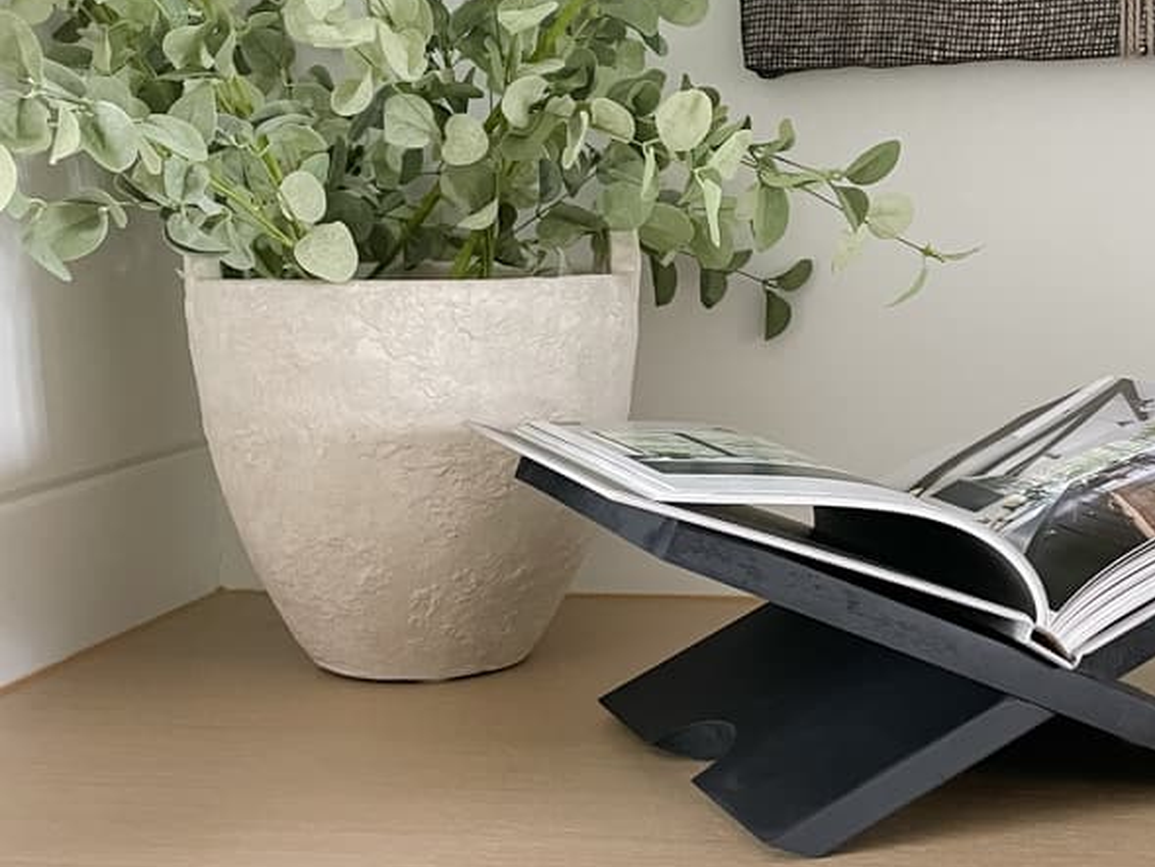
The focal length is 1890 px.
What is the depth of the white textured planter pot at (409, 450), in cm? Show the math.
Edge pixels: (192, 373), (635, 373)
Real size: about 21.8 cm
Size in the image = 635 - 192 = 443 px
Distance = focal length * real size / size in the image = 1890 * 21.8 / 443 = 93.0 cm
